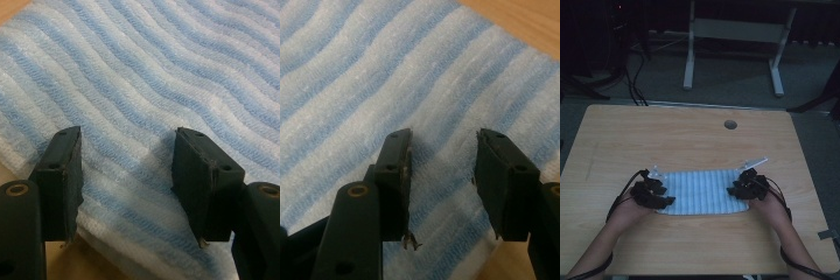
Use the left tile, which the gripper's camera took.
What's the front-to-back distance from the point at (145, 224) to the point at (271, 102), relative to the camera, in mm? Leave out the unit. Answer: 46
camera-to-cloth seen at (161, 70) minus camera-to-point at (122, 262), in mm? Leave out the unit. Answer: 39
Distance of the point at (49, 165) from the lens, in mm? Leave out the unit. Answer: 70
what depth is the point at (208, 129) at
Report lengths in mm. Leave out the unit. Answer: 115
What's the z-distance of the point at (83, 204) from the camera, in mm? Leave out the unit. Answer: 90
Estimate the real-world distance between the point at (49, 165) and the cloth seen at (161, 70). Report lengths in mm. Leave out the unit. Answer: 80
